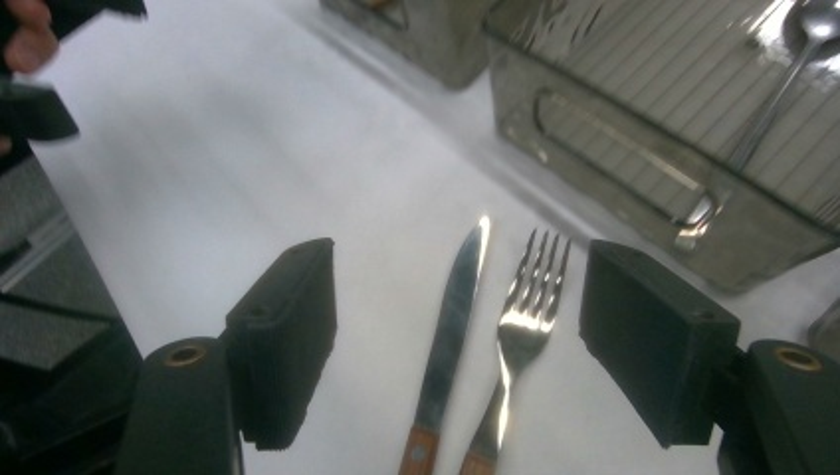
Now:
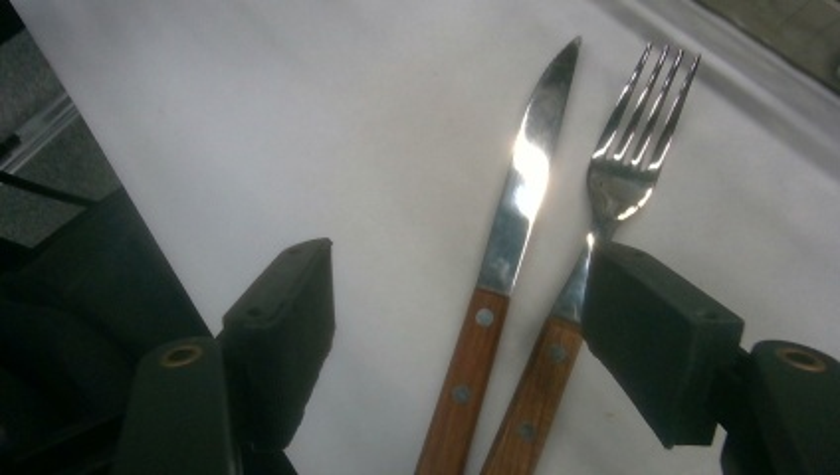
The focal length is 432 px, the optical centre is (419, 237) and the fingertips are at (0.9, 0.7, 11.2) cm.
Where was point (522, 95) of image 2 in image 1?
[447, 262]
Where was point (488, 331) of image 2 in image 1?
[421, 465]
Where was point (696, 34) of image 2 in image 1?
[577, 211]
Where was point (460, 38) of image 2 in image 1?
[400, 214]
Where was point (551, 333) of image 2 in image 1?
[468, 466]
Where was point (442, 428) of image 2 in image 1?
out of view
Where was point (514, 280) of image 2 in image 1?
[442, 418]
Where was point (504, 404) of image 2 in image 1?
out of view
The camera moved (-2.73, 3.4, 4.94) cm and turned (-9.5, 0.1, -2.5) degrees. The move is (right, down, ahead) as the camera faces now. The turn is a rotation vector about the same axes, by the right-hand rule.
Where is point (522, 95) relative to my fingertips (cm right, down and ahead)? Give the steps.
Same point in image 1: (447, 262)
Lens distortion: small
With the camera's turn undone = (447, 262) rotated by (9.5, -0.1, 2.5) degrees = (447, 191)
Disparity in y = 191 - 95 = 96 px
Pixels from centre = 191 - 237 = -46 px
Depth = (focal length * move down - pixels from centre * move ahead) / disparity = (432 * 3.4 - (-46) * 4.94) / 96 = (1468.8 - (-227.24)) / 96 = 1696.04 / 96 = 17.7 cm
Right of the camera = (x - centre x) * depth / focal length = (522 - 419) * 17.7 / 432 = 4.2 cm
Down from the camera = (y - centre y) * depth / focal length = (95 - 237) * 17.7 / 432 = -5.8 cm
Offset = (right, down, depth) - fingertips = (4.2, -5.8, 17.7) - (0.9, 0.7, 11.2) = (3.3, -6.5, 6.5) cm
Would closing now pinch that exact spot? no
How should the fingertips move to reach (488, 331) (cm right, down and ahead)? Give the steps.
Same point in image 1: (421, 465)
Lens distortion: small
With the camera's turn undone = (421, 465) rotated by (9.5, -0.1, 2.5) degrees = (412, 380)
Disparity in x = 412 - 488 = -76 px
Pixels from centre = 412 - 419 = -7 px
Depth = (focal length * move right - pixels from centre * move ahead) / disparity = (432 * (-2.73) - (-7) * 4.94) / (-76) = (-1179.36 - (-34.58)) / (-76) = -1144.78 / (-76) = 15.1 cm
Right of the camera = (x - centre x) * depth / focal length = (488 - 419) * 15.1 / 432 = 2.4 cm
Down from the camera = (y - centre y) * depth / focal length = (331 - 237) * 15.1 / 432 = 3.3 cm
Offset = (right, down, depth) - fingertips = (2.4, 3.3, 15.1) - (0.9, 0.7, 11.2) = (1.5, 2.6, 3.9) cm
Would closing now pinch that exact spot? no
